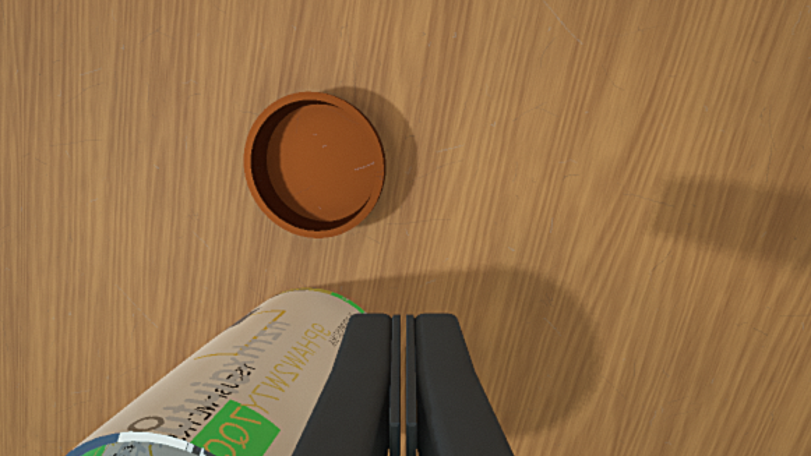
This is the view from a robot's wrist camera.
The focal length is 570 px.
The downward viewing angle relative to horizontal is 74 degrees.
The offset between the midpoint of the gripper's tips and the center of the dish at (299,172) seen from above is 0.060 m.
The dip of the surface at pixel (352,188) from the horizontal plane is 0 degrees.
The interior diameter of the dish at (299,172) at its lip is 0.050 m.
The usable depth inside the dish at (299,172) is 0.011 m.
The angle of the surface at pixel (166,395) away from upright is 0 degrees.
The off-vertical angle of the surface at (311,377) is 1 degree.
